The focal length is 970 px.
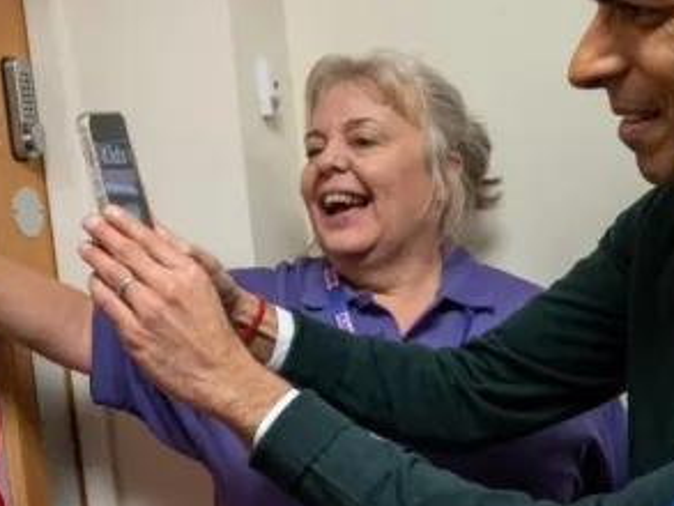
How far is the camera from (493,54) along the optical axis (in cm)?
154

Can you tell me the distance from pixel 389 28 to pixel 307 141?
0.29 m

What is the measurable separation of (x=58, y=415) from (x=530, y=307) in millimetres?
664

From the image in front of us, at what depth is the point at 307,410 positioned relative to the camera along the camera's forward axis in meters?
0.83

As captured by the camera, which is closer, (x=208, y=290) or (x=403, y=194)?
(x=208, y=290)

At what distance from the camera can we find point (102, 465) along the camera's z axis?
139 centimetres

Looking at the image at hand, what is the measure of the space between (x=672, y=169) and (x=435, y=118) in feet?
1.81

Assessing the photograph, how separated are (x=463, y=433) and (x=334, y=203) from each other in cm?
37

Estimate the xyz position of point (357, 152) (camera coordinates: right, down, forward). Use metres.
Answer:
(0.02, -0.13, 1.32)

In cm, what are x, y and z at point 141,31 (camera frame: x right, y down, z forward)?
(-28, -32, 140)

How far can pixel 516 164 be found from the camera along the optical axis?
1.55 m

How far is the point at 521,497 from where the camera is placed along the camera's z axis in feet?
2.61

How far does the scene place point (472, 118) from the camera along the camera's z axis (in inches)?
58.9

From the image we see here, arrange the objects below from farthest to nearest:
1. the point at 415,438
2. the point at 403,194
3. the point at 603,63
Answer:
the point at 403,194 → the point at 415,438 → the point at 603,63

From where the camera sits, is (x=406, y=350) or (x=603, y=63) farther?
(x=406, y=350)

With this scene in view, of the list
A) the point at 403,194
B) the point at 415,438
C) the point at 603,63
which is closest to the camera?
the point at 603,63

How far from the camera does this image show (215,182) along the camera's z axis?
139 cm

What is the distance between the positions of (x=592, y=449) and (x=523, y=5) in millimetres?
641

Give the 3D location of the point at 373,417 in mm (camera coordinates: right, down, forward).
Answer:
(38, 186, 1114)

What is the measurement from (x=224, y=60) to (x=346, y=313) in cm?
40

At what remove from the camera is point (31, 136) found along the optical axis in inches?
51.8

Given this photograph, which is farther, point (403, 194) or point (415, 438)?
point (403, 194)

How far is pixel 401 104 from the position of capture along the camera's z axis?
136 centimetres
